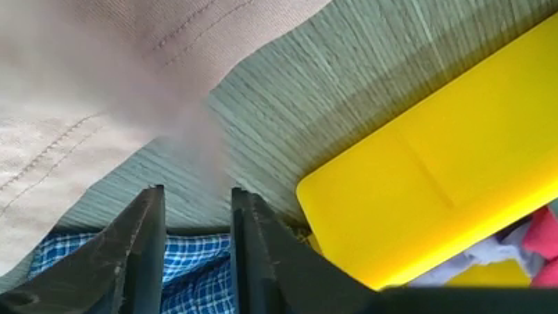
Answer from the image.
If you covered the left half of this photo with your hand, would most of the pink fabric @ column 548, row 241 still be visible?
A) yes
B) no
A
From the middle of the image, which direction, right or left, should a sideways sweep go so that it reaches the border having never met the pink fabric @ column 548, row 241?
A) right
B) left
B
